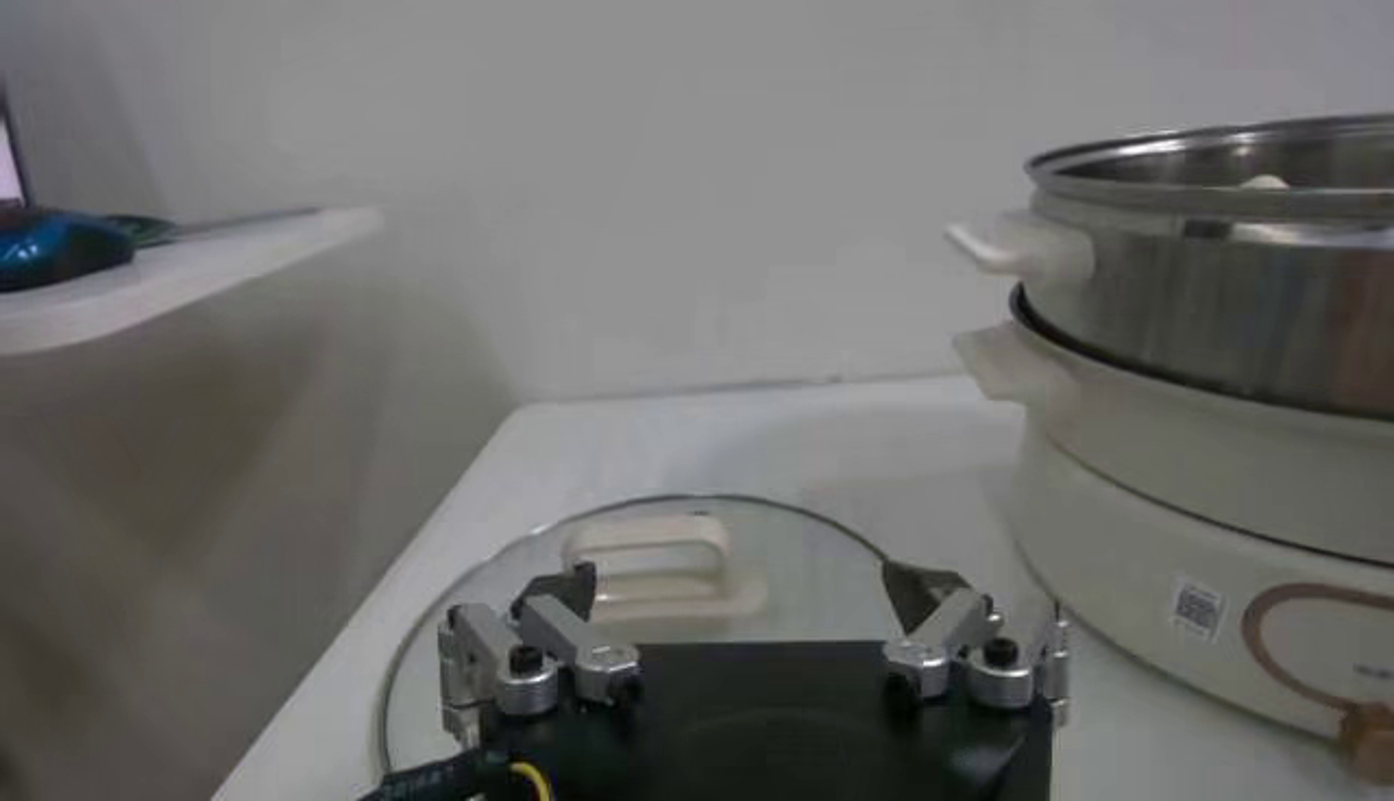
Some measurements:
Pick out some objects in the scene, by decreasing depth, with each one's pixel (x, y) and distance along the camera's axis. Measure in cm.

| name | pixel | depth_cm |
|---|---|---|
| glass pot lid | [669, 569] | 36.4 |
| blue computer mouse | [38, 247] | 34.9 |
| white electric cooker | [1238, 549] | 26.8 |
| stainless steel steamer pot | [1246, 262] | 23.6 |

